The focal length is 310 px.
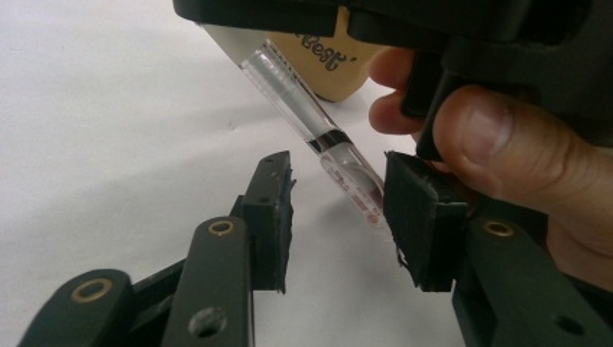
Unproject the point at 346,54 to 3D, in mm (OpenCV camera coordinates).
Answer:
(24, -72, 188)

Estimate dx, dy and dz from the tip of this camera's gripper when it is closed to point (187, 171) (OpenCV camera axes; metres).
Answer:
(-0.064, -0.003, 0.030)

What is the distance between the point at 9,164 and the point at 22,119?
0.020 meters

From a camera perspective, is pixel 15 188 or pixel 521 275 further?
pixel 15 188

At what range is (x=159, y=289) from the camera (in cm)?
7.7

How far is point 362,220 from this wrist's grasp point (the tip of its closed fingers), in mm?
79

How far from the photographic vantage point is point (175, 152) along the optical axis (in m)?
0.143

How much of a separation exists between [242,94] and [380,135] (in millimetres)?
111

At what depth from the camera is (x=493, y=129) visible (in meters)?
0.056

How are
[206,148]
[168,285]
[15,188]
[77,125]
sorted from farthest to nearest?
[206,148]
[77,125]
[15,188]
[168,285]

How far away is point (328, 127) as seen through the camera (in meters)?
0.079

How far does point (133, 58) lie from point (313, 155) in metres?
0.107

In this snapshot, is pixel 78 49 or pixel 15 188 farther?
pixel 78 49

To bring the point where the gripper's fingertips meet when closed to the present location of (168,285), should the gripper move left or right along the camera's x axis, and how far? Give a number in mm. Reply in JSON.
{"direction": "left", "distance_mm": 45}

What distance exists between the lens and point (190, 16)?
0.064m

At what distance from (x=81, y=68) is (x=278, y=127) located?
98 mm

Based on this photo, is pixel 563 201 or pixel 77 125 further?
pixel 77 125

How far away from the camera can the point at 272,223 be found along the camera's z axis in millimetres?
87

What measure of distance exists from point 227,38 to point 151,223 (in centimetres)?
8.0

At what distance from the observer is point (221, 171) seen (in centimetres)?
15.1

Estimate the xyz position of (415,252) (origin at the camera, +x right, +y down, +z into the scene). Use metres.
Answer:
(0.031, 0.023, 0.090)

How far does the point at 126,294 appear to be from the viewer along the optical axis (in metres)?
0.066

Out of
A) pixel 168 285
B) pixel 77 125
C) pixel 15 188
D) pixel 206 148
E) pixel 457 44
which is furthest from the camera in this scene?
pixel 206 148

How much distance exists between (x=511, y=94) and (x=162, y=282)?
0.088 m

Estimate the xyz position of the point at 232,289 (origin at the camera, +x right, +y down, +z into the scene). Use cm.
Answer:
(-1.5, 2.3, 6.3)

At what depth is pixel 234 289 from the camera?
0.063 meters

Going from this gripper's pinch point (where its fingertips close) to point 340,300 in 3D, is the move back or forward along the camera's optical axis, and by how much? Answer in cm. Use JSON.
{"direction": "forward", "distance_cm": 3.7}
